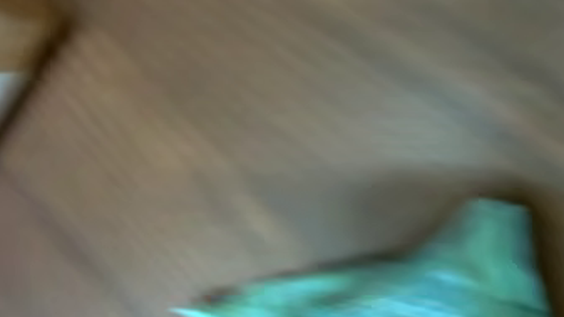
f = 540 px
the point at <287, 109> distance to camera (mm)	204
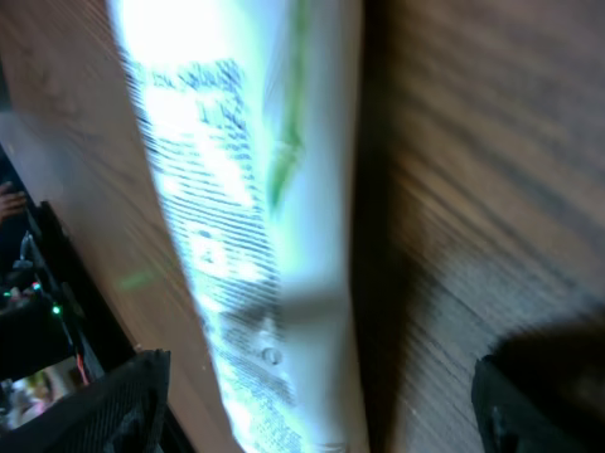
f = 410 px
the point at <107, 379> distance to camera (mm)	78
